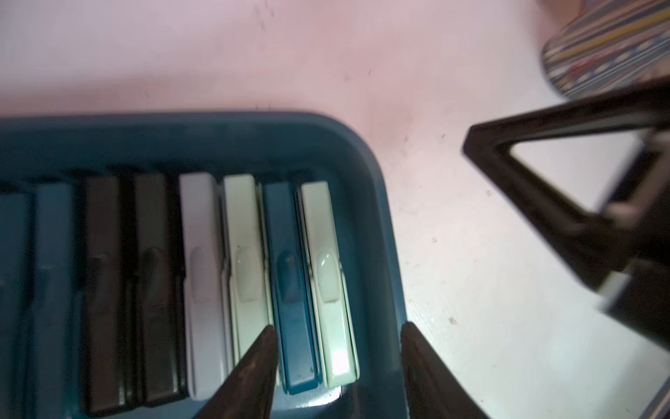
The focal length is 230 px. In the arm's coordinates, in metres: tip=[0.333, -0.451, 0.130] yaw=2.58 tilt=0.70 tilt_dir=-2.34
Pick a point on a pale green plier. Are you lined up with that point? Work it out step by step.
Pale green plier: at (328, 283)
Going straight down, the gripper lands at: (317, 304)
Error right in the picture ≈ 0.008 m
Error up in the picture ≈ 0.013 m
Picture right, in the arm's axes = (cos(yaw), sin(yaw)) = (cos(2.58), sin(2.58)) = (-0.846, 0.533)
Picture up, in the arm's axes = (-sin(yaw), cos(yaw)) = (-0.533, -0.846)
Move = error right * picture right + error up * picture up = 0.008 * (-0.846, 0.533) + 0.013 * (-0.533, -0.846) = (-0.014, -0.007) m
Goal = tip + move = (0.333, -0.451) + (-0.014, -0.007) = (0.319, -0.458) m
Distance to move = sqrt((-0.014)^2 + (-0.007)^2) = 0.016 m
Lined up (within 0.02 m)? 0.016 < 0.02, so yes
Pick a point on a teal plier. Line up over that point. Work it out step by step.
Teal plier: at (290, 290)
Going straight down, the gripper lands at: (317, 304)
Error right in the picture ≈ -0.019 m
Error up in the picture ≈ 0.009 m
Picture right, in the arm's axes = (cos(yaw), sin(yaw)) = (cos(2.58), sin(2.58)) = (-0.846, 0.533)
Picture up, in the arm's axes = (-sin(yaw), cos(yaw)) = (-0.533, -0.846)
Move = error right * picture right + error up * picture up = -0.019 * (-0.846, 0.533) + 0.009 * (-0.533, -0.846) = (0.011, -0.018) m
Goal = tip + move = (0.333, -0.451) + (0.011, -0.018) = (0.344, -0.469) m
Distance to move = sqrt(0.011^2 + (-0.018)^2) = 0.021 m
Lined up before the move (within 0.02 m)? 0.021 >= 0.02, so no
